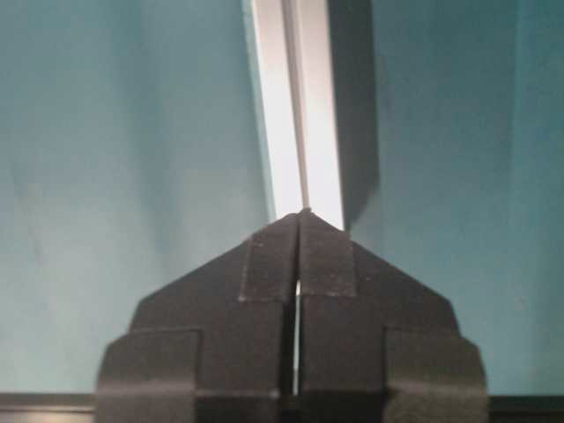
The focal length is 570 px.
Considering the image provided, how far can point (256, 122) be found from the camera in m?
0.293

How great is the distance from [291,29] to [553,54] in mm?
134

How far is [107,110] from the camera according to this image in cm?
29.4

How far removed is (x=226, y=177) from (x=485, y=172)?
136mm

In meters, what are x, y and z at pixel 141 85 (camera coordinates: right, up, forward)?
(-0.069, 0.068, 0.288)

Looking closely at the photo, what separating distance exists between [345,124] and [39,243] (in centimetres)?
18.4

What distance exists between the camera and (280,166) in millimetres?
248

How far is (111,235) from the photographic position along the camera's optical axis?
1.054ft

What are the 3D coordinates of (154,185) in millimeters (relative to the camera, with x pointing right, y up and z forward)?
(-67, 18, 309)

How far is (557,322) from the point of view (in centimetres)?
33.1

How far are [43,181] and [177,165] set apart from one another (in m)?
0.075

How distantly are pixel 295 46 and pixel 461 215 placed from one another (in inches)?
5.37

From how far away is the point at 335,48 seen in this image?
276mm

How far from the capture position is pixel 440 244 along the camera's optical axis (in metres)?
0.315

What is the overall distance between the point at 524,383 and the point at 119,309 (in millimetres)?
249

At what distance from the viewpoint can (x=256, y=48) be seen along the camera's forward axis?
0.764 ft

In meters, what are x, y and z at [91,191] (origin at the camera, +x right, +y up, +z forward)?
(-0.102, 0.015, 0.312)

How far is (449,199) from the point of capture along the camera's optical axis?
305 millimetres
